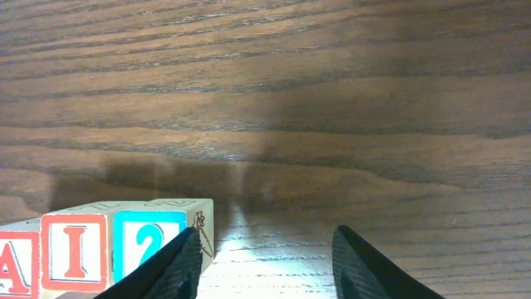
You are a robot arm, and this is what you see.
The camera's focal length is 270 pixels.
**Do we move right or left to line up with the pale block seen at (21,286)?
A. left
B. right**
A. left

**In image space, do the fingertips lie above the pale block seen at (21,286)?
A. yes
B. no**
A. yes

